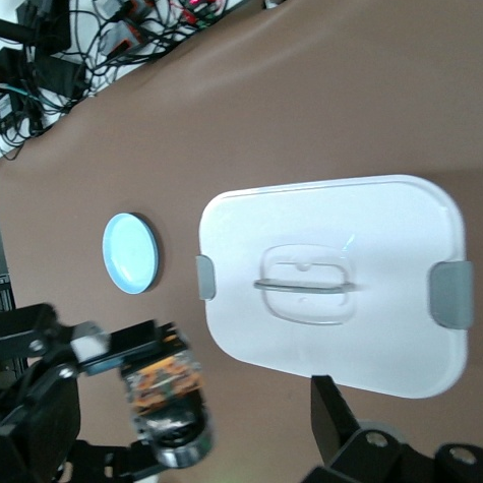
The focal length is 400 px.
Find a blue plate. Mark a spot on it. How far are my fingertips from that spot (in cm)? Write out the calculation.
Where the fingertips would meet: at (195, 383), depth: about 16.4 cm
Blue plate: at (129, 246), depth: about 90.2 cm
Forward = object depth - fingertip depth = 90.2 - 16.4 = 73.8 cm
Right of the fingertips: about -19.8 cm
Down from the fingertips: about -4.6 cm
Distance = sqrt(forward^2 + right^2 + down^2) = sqrt(73.8^2 + (-19.8)^2 + (-4.6)^2) = 76.5 cm
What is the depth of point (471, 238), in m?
0.490
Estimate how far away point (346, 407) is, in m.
0.123
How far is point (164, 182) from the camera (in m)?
0.817
